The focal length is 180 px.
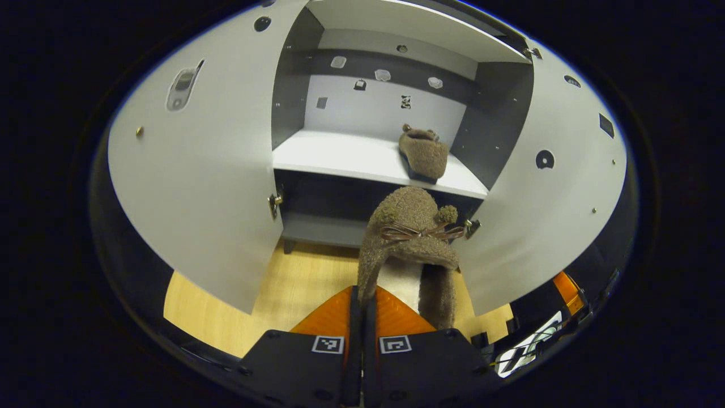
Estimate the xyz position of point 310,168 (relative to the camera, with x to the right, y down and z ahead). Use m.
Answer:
(-0.090, -0.075, 0.304)

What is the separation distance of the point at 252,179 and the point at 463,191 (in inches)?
15.21

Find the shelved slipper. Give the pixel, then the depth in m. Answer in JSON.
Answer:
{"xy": [423, 153], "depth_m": 0.261}

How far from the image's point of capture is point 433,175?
275 mm

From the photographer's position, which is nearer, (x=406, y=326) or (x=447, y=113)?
(x=406, y=326)

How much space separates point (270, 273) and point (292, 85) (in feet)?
1.820

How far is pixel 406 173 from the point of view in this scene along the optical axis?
12.97 inches

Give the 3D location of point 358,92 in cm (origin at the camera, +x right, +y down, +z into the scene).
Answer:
(-0.9, -37.6, 42.9)

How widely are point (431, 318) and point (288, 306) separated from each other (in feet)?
1.315

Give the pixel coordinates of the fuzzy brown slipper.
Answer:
(410, 238)

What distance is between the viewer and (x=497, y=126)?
0.309m

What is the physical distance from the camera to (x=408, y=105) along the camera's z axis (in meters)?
0.454

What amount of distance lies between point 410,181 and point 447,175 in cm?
12.0

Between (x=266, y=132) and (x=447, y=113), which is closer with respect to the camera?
(x=266, y=132)

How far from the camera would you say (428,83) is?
39.1 centimetres

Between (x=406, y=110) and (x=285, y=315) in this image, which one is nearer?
(x=285, y=315)

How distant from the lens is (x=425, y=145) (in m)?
0.258

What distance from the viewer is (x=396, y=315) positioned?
0.292 feet

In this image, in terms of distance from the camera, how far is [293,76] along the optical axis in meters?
0.279
